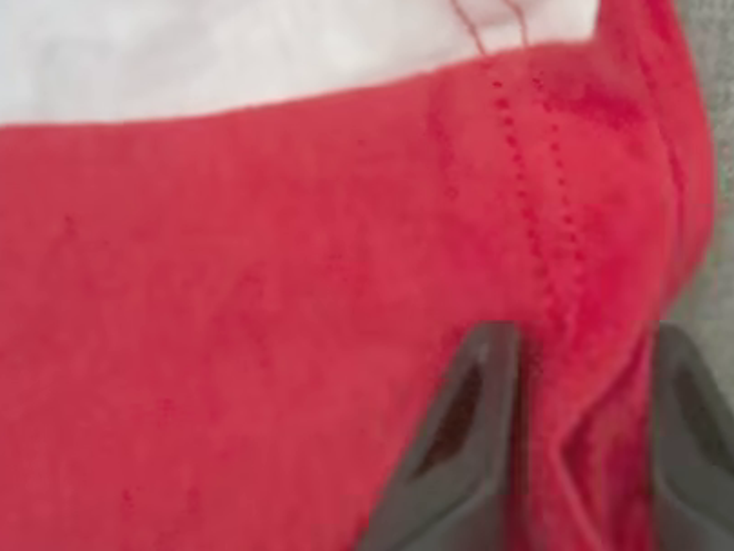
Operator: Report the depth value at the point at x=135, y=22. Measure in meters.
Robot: around 0.114 meters
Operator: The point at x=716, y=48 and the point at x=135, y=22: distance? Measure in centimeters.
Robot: around 6.9 centimeters
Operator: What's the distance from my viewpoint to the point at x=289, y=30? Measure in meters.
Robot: around 0.108 meters
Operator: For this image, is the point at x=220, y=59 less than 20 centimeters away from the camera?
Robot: yes
